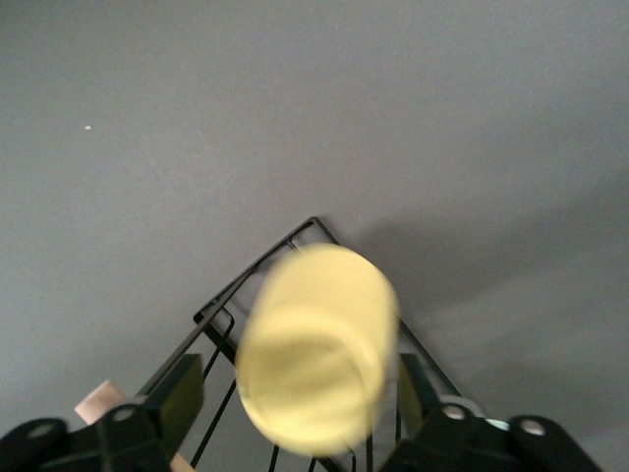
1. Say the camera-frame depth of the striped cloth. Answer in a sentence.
I can't find the striped cloth in this picture.
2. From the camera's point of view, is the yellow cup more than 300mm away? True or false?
false
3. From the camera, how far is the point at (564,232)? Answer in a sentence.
The distance from the camera to the point at (564,232) is 272mm.
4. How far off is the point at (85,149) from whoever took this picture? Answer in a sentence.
By my estimate, the point at (85,149) is 299mm from the camera.
